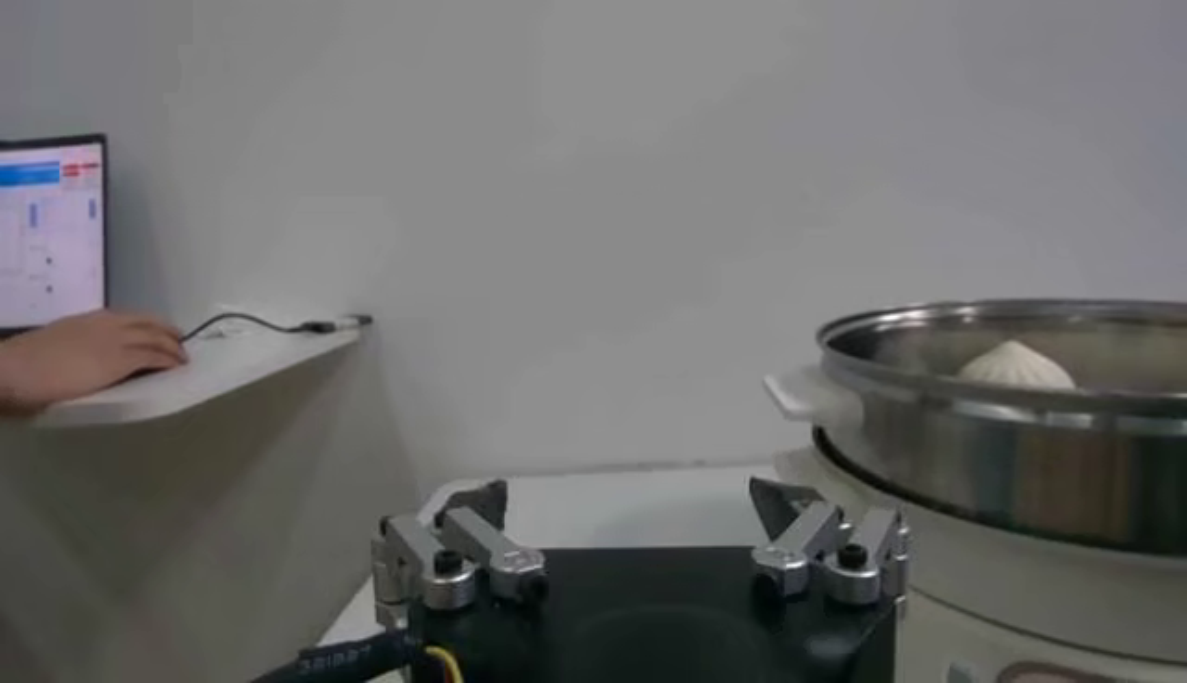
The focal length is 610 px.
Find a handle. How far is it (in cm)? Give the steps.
Location: (809, 398)
Opposite edges: (770, 396), (857, 396)
Span in the image = 857 − 770 = 87 px
Actual span ≈ 5.2 cm
Distance = focal length × actual span / span in the image = 610 × 5.2 / 87 = 36.5 cm
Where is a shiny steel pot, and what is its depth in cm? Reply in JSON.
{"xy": [1032, 461], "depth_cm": 27.8}
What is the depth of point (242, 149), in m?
0.743
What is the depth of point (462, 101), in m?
0.712
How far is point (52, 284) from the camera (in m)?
0.735
